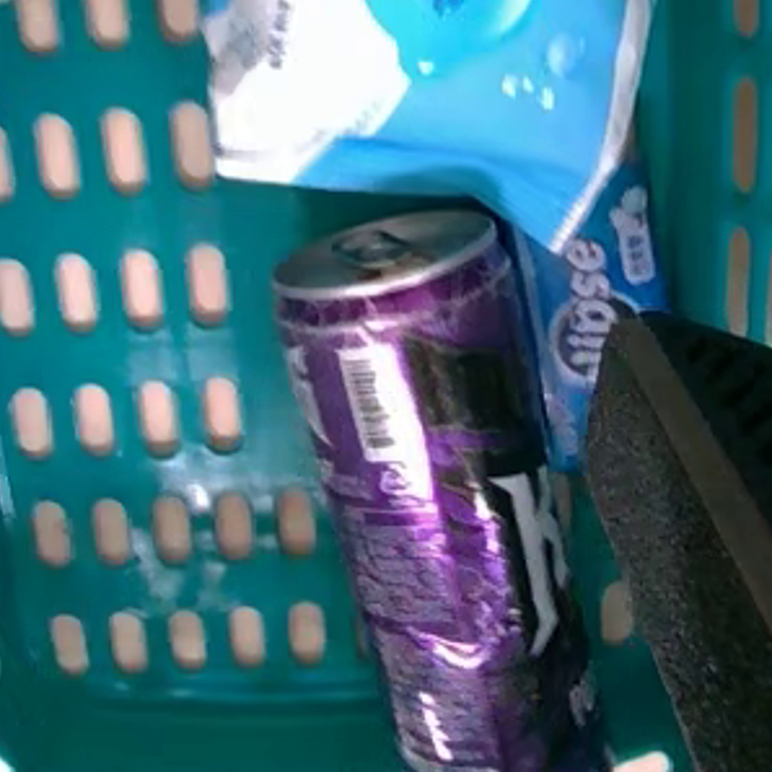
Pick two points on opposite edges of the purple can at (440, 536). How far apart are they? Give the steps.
Physical size ≈ 5.0 cm
Opposite edges: (346, 560), (554, 508)
Apparent size = √((554 - 346)² + (560 - 508)²) = 214 px
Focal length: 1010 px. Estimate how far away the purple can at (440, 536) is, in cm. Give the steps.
Distance from the camera = focal length × physical size / apparent size = 1010 × 5.0 / 214 = 23.6 cm
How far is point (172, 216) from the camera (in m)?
0.262
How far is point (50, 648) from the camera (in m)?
0.297
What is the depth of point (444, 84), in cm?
20.8
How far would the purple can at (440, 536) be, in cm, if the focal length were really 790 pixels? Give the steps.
Distance from the camera = focal length × physical size / apparent size = 790 × 5.0 / 214 = 18.5 cm
